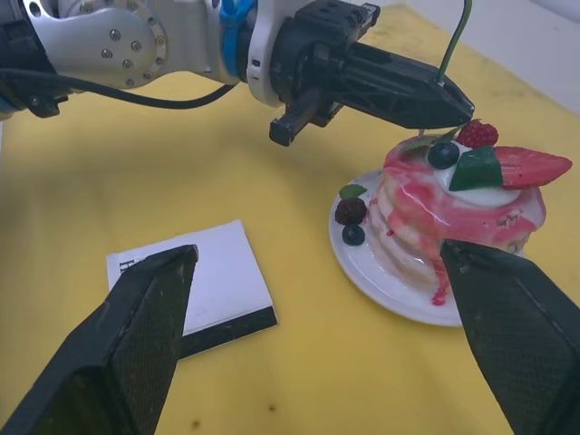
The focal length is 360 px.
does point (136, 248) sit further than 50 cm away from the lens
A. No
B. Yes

A

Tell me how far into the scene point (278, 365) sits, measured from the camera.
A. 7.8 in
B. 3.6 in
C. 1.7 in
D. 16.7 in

A

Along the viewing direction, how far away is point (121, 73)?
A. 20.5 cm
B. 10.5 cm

A

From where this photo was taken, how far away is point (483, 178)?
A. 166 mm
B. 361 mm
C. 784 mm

A

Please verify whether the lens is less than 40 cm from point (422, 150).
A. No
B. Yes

B

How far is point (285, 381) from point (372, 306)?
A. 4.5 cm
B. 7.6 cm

B

